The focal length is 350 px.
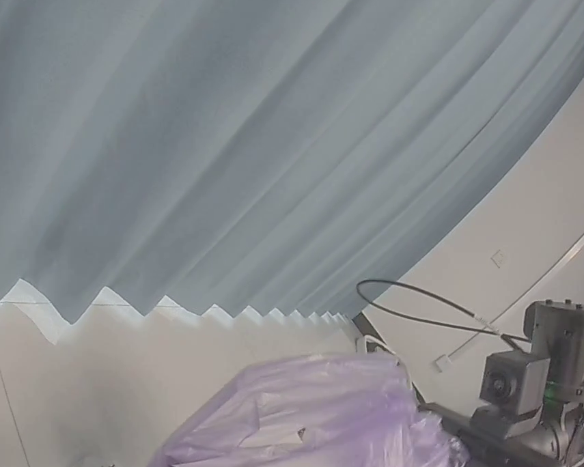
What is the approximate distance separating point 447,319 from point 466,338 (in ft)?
0.553

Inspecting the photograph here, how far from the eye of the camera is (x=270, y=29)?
461 millimetres

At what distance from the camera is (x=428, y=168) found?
1.251 meters

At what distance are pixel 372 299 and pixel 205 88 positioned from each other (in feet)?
6.879

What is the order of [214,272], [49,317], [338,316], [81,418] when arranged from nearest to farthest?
[81,418] → [49,317] → [214,272] → [338,316]

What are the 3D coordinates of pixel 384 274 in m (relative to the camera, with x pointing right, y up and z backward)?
(0.509, -0.213, -2.024)

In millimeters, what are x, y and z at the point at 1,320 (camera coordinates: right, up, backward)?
(-498, -145, -461)

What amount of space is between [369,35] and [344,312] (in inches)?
68.35

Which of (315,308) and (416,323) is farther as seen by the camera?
(416,323)

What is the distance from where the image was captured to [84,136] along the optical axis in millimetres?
377

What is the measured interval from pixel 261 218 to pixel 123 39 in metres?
0.579

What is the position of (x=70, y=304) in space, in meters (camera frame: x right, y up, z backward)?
(-0.395, -0.125, -0.543)

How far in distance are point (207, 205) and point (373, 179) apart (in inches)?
21.37

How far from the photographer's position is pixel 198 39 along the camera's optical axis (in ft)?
1.504

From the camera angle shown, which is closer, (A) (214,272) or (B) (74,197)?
(B) (74,197)

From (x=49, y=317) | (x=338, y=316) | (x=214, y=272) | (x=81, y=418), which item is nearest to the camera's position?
(x=81, y=418)

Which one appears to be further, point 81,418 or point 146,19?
point 81,418

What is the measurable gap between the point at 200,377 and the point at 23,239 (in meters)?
0.568

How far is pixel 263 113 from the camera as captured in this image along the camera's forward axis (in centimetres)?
65.9

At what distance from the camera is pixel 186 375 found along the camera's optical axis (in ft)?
2.517

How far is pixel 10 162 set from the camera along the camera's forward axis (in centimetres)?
31.7

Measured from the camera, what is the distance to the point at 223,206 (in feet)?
2.298

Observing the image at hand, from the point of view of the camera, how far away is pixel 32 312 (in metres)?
0.533
